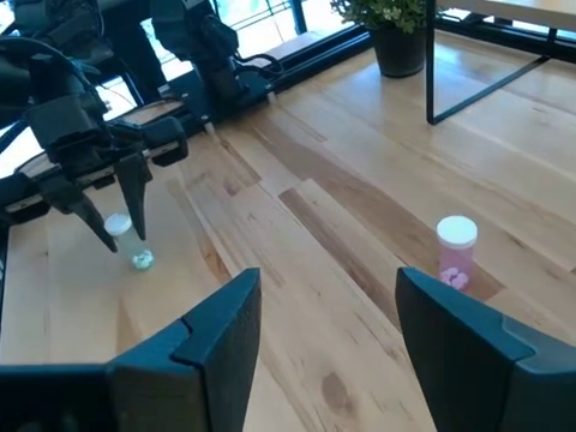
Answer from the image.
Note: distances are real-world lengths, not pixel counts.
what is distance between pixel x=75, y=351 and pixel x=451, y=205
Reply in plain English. The distance separating pixel x=75, y=351 and pixel x=451, y=205 is roughly 37.3 centimetres.
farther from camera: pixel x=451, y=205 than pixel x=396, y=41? no
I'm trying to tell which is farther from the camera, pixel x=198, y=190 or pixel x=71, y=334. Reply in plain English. In this photo, of pixel x=198, y=190 and pixel x=71, y=334, the more distant one is pixel x=198, y=190.
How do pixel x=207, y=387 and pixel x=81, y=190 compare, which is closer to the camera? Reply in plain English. Looking at pixel x=207, y=387 and pixel x=81, y=190, what sits nearer the lens is pixel x=207, y=387.
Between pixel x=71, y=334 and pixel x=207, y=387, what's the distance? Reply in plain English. Measured point to point, pixel x=71, y=334 and pixel x=207, y=387 are 37.5 centimetres apart.
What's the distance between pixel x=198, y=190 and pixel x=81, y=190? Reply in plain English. Pixel x=81, y=190 lies at a distance from pixel x=198, y=190 of about 15.3 centimetres.
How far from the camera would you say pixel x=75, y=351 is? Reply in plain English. In camera coordinates, pixel x=75, y=351 has a depth of 35.4 centimetres.
